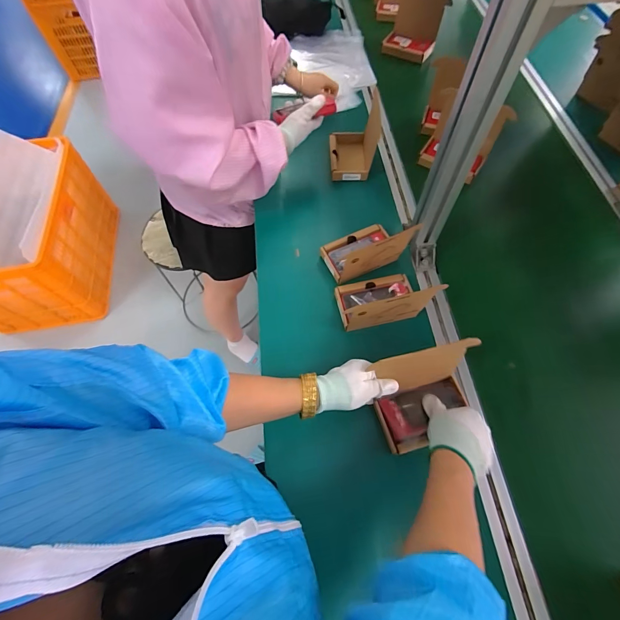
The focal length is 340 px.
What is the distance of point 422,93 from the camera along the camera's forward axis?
1.09 meters

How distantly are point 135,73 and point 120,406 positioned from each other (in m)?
0.44

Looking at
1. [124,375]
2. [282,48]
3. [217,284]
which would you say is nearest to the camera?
[124,375]

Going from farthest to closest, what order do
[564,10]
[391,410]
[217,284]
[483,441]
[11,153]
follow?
[11,153]
[217,284]
[391,410]
[483,441]
[564,10]

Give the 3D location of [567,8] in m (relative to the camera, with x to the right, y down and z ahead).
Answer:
(0.252, -0.295, 0.333)

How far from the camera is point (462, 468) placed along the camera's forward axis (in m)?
0.36

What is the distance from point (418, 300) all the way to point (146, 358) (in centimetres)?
38.4

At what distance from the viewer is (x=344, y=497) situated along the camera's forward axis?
476 mm

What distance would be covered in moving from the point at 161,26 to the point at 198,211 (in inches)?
15.44

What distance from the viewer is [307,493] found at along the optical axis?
496mm

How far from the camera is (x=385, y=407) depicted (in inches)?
20.66

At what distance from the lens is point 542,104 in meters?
0.90

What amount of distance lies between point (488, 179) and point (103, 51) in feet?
3.24

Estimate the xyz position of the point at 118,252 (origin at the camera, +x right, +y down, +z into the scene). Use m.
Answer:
(-0.974, -0.294, 1.734)

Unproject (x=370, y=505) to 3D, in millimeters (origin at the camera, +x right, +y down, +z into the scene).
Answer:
(81, 262, 454)

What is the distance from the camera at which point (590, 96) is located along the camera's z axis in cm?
92.6

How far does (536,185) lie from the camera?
36.87 inches

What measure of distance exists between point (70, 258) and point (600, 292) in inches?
69.41

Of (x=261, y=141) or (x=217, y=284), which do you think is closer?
(x=261, y=141)

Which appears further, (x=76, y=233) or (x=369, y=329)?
(x=76, y=233)

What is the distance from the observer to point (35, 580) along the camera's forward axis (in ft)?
0.41

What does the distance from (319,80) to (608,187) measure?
2.386 feet

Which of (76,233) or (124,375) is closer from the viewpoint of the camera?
(124,375)
